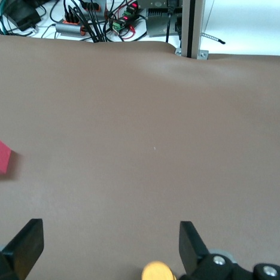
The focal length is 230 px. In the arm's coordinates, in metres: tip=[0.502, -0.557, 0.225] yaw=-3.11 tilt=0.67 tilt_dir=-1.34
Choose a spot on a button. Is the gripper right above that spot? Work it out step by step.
Button: pixel (157, 276)
Spot straight below the gripper: (145, 264)
Gap right in the image: about 0.022 m
Gap up in the image: about -0.020 m
Image right, in the arm's axes = (cos(yaw), sin(yaw)) = (cos(-3.11), sin(-3.11)) = (-1.000, -0.032)
Image up, in the arm's axes = (-sin(yaw), cos(yaw)) = (0.032, -1.000)
Move = gap right * image right + gap up * image up = 0.022 * (-1.000, -0.032) + (-0.020) * (0.032, -1.000) = (-0.023, 0.019) m
New position = tip + move = (0.502, -0.557) + (-0.023, 0.019) = (0.479, -0.538) m
Distance to move = sqrt((-0.023)^2 + 0.019^2) = 0.030 m
Lined up (within 0.02 m)? 0.030 >= 0.02, so no
